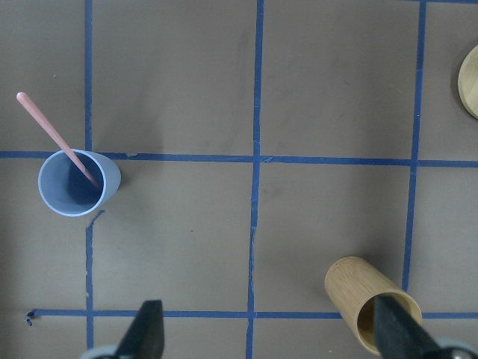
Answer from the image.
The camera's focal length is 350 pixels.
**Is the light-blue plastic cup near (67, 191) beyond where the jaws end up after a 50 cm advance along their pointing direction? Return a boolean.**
False

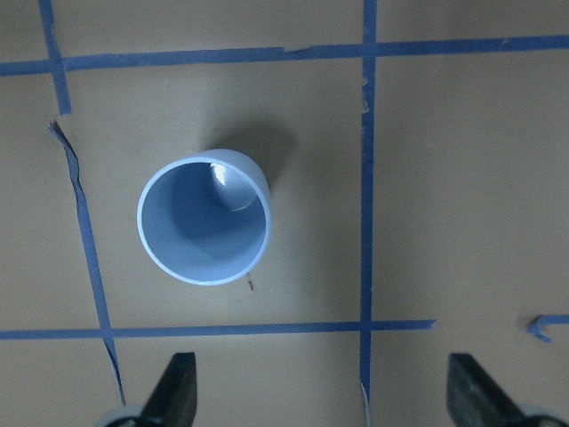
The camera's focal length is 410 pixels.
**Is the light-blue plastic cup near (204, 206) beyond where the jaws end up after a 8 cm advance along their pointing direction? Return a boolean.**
True

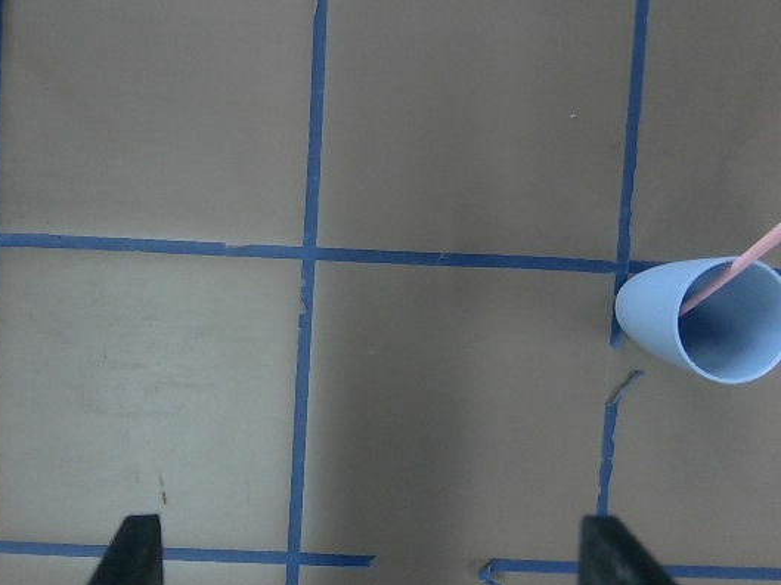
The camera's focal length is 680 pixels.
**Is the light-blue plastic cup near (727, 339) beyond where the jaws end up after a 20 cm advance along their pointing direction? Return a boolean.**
True

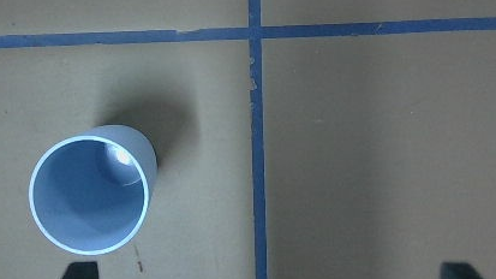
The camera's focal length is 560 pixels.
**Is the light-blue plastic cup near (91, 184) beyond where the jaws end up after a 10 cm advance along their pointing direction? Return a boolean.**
True

